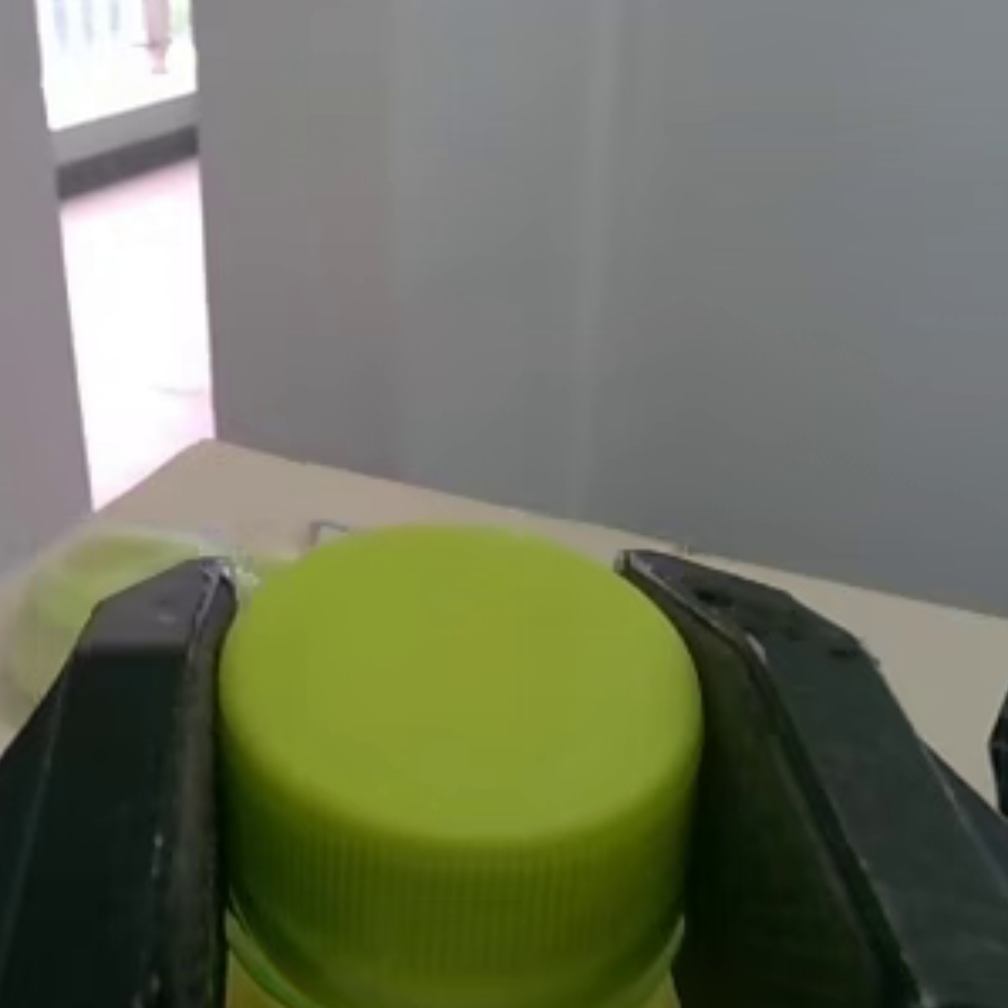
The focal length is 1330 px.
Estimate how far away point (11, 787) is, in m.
0.069
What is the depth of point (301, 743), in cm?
7.7
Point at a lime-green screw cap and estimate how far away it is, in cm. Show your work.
Position in the image: (460, 709)
Opposite edges: (227, 787), (692, 787)
Size in the image = 692 - 227 = 465 px
Physical size ≈ 2.7 cm
Depth = focal length × physical size / size in the image = 1330 × 2.7 / 465 = 7.7 cm
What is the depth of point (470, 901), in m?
0.073
